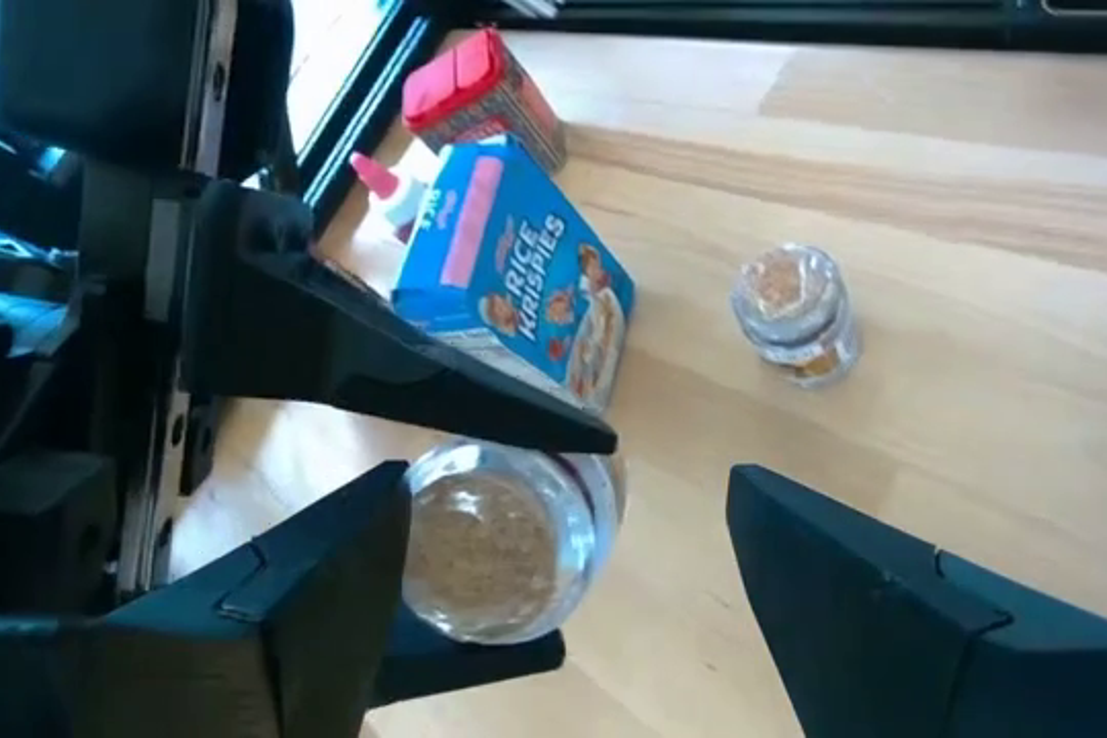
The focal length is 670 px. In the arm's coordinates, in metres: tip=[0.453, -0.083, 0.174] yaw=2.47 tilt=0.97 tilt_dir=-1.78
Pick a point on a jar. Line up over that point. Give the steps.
Jar: pixel (515, 505)
Going straight down, the gripper lands at: (588, 502)
Gap right in the picture ≈ -0.009 m
Gap up in the picture ≈ -0.002 m
Picture right, in the arm's axes = (cos(yaw), sin(yaw)) = (cos(2.47), sin(2.47)) = (-0.783, 0.622)
Picture up, in the arm's axes = (-sin(yaw), cos(yaw)) = (-0.622, -0.783)
Move = gap right × picture right + gap up × picture up = -0.009 × (-0.783, 0.622) + (-0.002) × (-0.622, -0.783) = (0.008, -0.004) m
Goal = tip + move = (0.453, -0.083) + (0.008, -0.004) = (0.461, -0.087) m
Distance to move = √(0.008² + (-0.004)²) = 0.009 m
Already lined up (within 0.02 m)? 0.009 < 0.02, so yes
